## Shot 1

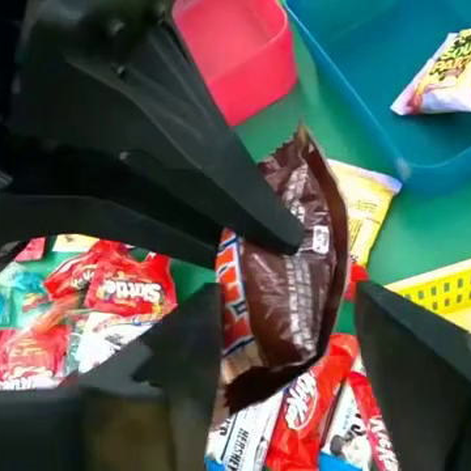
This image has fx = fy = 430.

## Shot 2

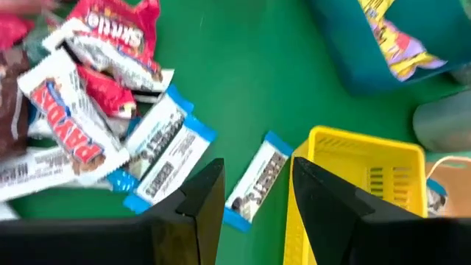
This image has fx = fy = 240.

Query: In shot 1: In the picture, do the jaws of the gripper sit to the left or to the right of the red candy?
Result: Left.
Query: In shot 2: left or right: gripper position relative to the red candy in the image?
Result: Right.
